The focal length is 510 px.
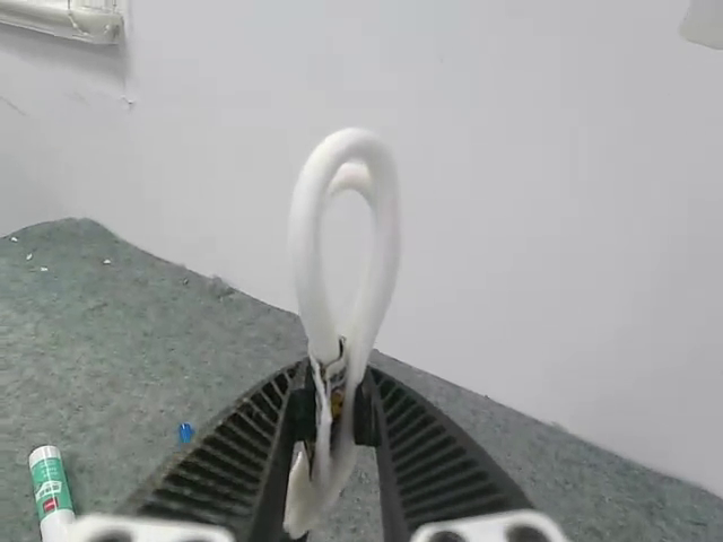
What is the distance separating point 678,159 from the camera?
388 mm

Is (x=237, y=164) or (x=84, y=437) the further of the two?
(x=237, y=164)

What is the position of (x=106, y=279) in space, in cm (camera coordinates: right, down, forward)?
(-32.7, 1.0, 63.0)

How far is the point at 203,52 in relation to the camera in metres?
0.556

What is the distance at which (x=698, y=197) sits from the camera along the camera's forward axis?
1.287 ft

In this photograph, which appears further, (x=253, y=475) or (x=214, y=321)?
(x=214, y=321)

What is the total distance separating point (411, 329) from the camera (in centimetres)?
56.7

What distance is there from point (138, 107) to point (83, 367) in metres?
0.323

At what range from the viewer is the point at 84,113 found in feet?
2.207

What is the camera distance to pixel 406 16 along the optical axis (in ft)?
1.436

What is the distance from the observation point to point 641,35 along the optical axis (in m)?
0.367

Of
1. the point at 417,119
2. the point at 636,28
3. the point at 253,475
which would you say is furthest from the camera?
the point at 417,119

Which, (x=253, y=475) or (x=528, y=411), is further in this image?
(x=528, y=411)

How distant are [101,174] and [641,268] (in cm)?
66.9

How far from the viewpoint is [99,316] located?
0.566m

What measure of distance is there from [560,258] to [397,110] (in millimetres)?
204

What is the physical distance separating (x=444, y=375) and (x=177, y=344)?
290mm

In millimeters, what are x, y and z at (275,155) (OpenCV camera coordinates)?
(-107, -129, 564)

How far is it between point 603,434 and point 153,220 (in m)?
0.601

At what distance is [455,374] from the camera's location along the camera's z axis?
56.0 cm

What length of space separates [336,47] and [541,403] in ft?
1.341

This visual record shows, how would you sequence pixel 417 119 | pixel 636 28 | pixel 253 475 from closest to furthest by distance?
1. pixel 253 475
2. pixel 636 28
3. pixel 417 119

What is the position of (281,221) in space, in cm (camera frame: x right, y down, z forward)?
(-10.5, -5.8, 59.4)
